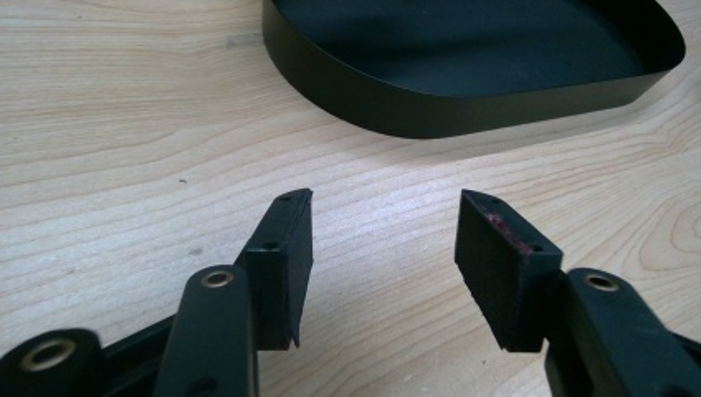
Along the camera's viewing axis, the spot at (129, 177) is 0.135 meters out.
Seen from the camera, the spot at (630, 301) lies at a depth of 0.060 meters.
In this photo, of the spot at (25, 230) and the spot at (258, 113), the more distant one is the spot at (258, 113).
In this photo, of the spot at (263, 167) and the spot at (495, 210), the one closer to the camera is the spot at (495, 210).
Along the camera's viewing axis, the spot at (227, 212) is 0.137 meters out.
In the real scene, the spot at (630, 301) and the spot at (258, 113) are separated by 0.149 meters, point to point.
